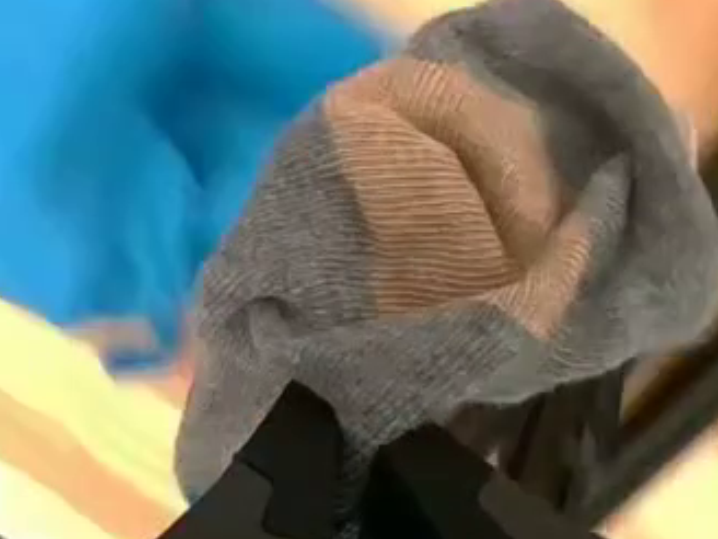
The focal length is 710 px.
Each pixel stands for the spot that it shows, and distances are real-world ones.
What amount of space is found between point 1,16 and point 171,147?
0.072 m

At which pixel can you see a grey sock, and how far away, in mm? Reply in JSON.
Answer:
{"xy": [460, 235], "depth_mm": 100}

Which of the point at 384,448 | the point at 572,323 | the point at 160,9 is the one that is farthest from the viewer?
the point at 160,9

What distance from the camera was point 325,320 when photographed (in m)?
0.098

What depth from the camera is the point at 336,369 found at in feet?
0.302

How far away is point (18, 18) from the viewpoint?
9.07 inches

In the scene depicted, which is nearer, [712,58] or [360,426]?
[360,426]

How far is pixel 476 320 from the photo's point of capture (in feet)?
0.307

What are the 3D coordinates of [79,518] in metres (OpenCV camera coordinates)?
(-0.119, 0.106, 0.288)

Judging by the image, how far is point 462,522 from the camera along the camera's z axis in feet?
0.212

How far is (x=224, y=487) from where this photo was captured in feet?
0.220

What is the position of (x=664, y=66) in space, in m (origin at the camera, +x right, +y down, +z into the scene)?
(0.103, -0.069, 0.256)

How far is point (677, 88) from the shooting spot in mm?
259

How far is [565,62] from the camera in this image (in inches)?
4.31

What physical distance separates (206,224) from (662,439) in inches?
7.20

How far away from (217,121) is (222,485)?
197 mm

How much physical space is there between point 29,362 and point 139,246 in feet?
0.218

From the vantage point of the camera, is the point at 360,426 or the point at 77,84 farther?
the point at 77,84
